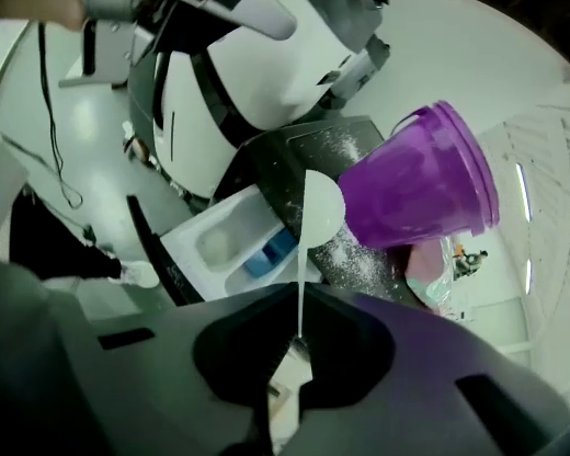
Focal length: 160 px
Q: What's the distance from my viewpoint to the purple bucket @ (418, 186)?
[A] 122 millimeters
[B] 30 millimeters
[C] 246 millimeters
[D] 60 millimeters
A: A
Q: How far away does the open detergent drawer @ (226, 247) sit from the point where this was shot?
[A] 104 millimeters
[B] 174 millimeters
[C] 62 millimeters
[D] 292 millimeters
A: B
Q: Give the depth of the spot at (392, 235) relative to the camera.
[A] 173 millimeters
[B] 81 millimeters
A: A
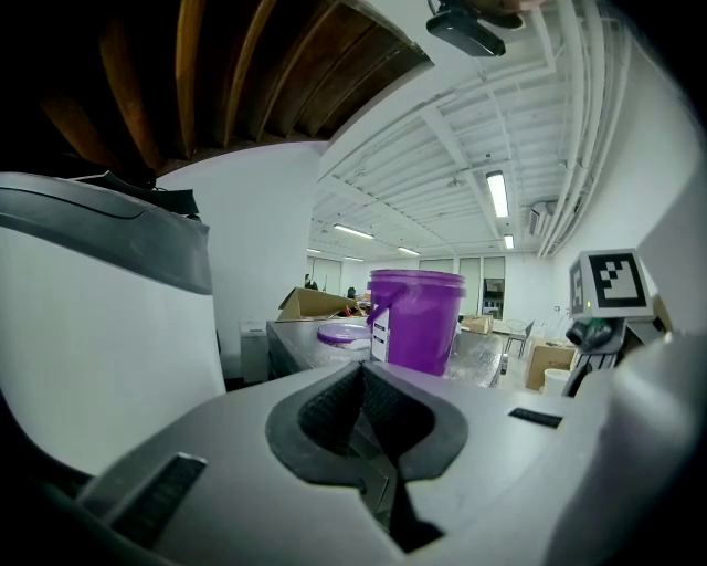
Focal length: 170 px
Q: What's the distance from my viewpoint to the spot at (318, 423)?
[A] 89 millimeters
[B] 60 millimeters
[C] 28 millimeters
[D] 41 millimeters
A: B
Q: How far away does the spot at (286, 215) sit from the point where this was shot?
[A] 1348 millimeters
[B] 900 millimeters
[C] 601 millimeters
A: A
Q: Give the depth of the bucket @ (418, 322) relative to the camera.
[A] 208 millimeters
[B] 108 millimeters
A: A
